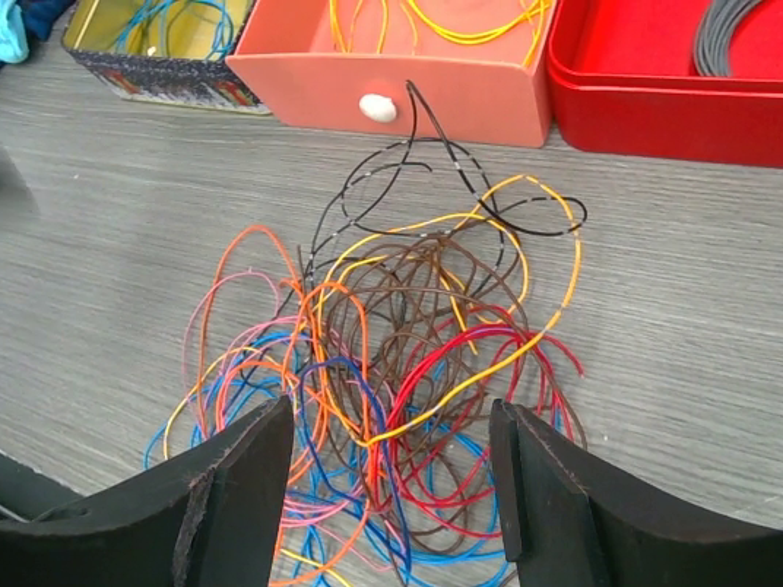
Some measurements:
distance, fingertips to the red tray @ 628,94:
0.199 metres.
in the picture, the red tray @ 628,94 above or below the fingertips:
Above.
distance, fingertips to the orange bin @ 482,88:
0.203 metres.
